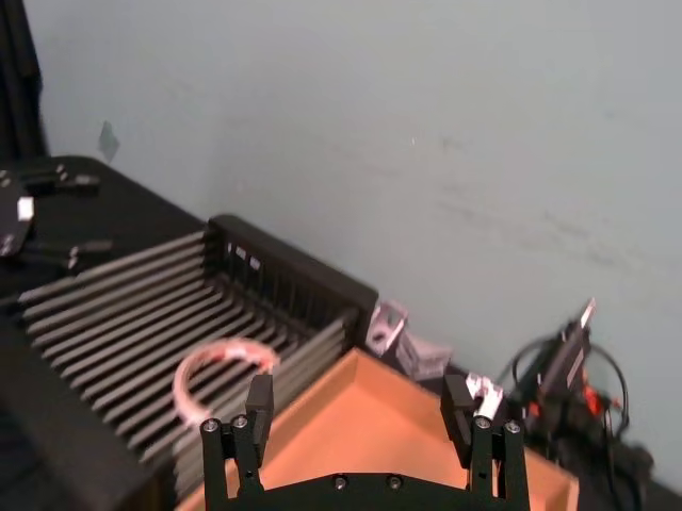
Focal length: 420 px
Q1. Depth of the spot at (432, 318) minus depth of the spot at (627, 100)? No need to be exact. Answer in a sentence.
A1. Subtracting the depth of the spot at (627, 100) from that of the spot at (432, 318) gives 159 mm.

Q2. How far away from the viewer does the spot at (577, 39) sit? No need to be exact. Answer in a sentence.
A2. In camera coordinates, the spot at (577, 39) has a depth of 313 mm.

Q3. Give me the depth of the spot at (644, 331). No need to be exact. Answer in a sentence.
A3. The distance between the camera and the spot at (644, 331) comes out to 345 mm.

Q4. Is the spot at (455, 153) nearer the camera than the spot at (573, 482), or is it the reverse? Answer in a sentence.
A4. Of the spot at (455, 153) and the spot at (573, 482), the shallower in depth is the spot at (573, 482).

